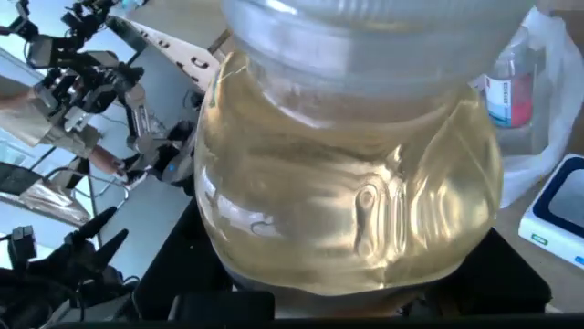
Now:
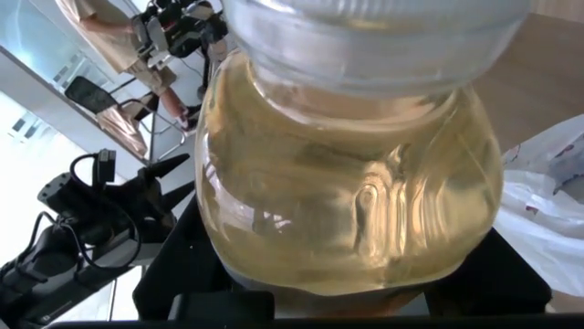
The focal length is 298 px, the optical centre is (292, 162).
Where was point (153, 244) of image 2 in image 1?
[99, 305]
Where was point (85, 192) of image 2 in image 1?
[6, 277]
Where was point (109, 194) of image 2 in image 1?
[34, 271]
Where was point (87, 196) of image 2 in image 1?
[9, 281]
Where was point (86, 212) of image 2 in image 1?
[12, 297]
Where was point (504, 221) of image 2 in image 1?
hidden
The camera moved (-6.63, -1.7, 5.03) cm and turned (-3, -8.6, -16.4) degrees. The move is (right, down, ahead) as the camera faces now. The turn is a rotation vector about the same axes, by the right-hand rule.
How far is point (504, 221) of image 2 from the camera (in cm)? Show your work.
Same point in image 1: hidden, so can't triangulate
Estimated depth: about 40.3 cm
